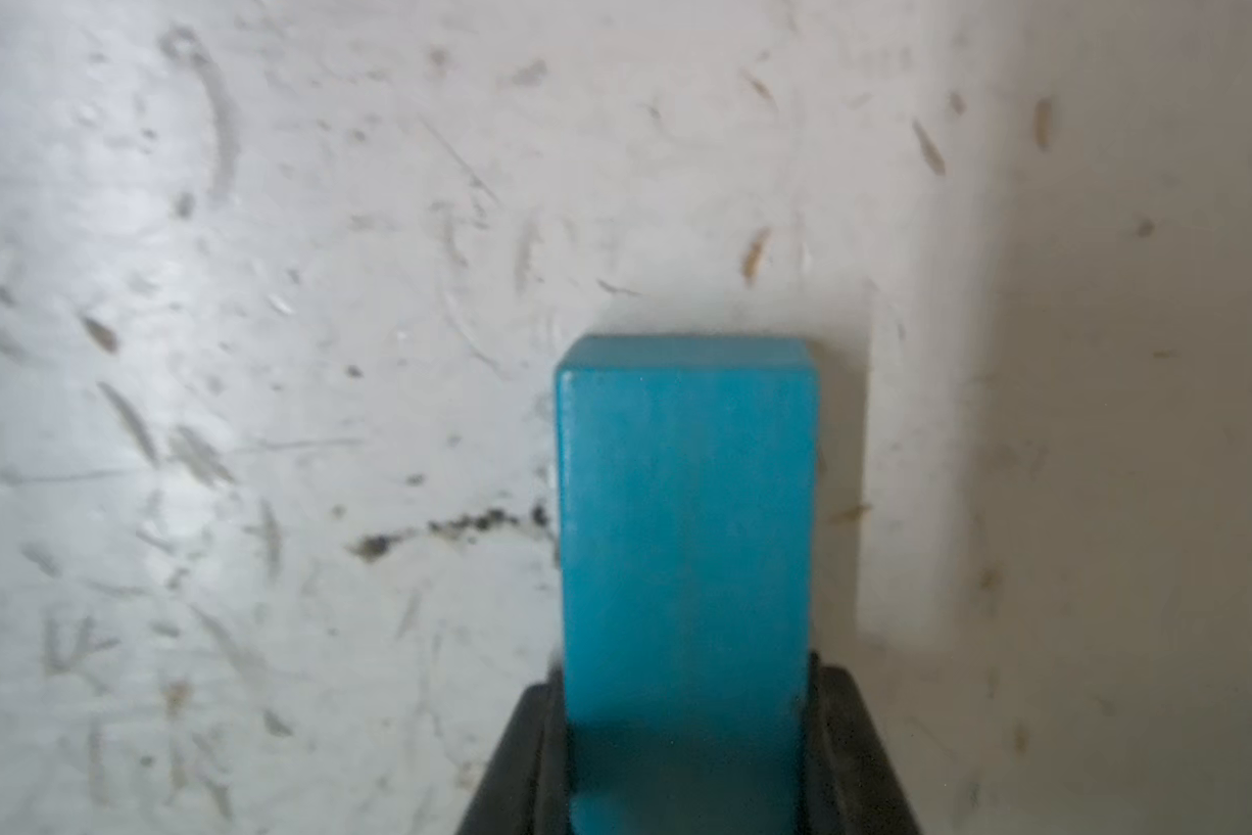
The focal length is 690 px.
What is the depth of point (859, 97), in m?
0.081
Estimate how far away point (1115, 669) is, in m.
0.105
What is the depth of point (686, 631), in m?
0.078
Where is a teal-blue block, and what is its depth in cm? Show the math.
Position in the image: (682, 414)
Edges: (565, 649), (808, 649)
Apparent size = 808 − 565 = 243 px
Real size ≈ 2.8 cm
Distance from the camera = focal length × real size / apparent size = 690 × 2.8 / 243 = 8.0 cm
